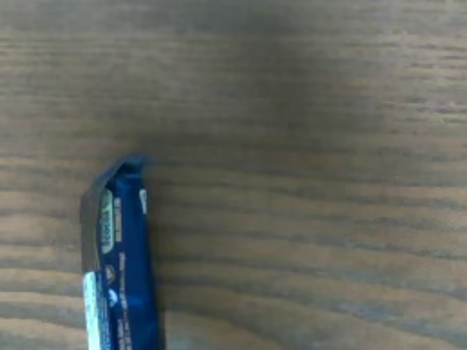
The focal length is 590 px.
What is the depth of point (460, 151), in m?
0.254
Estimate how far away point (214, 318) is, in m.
0.239
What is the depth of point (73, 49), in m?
0.272
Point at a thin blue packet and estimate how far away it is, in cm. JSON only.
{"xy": [123, 320], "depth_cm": 21.4}
